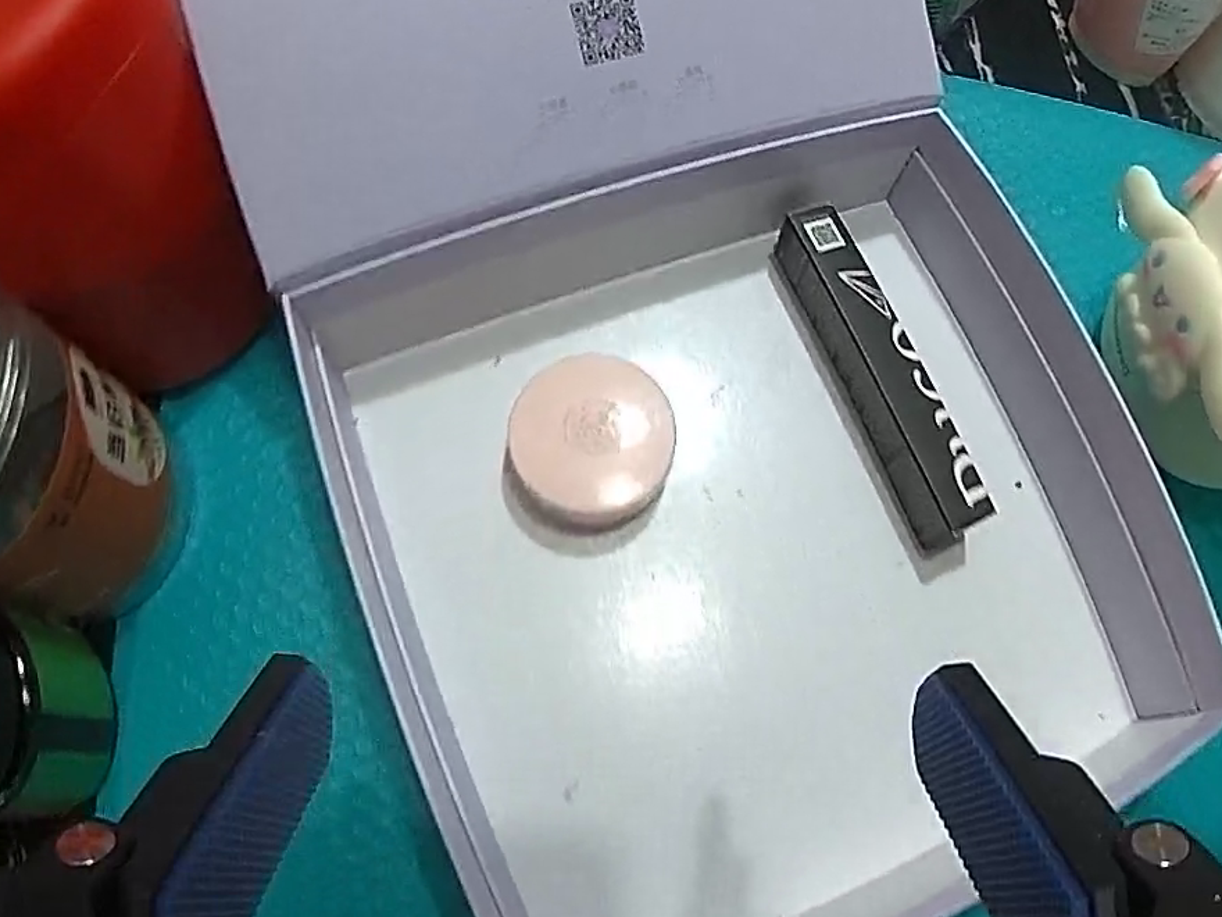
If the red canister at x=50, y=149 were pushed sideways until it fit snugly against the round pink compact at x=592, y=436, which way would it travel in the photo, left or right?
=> Right.
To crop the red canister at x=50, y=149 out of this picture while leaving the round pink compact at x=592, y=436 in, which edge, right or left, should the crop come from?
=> Left.
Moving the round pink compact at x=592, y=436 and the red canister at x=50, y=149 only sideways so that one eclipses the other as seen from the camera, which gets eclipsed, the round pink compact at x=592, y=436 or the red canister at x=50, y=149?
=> The round pink compact.
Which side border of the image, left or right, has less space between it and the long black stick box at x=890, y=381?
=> Right.
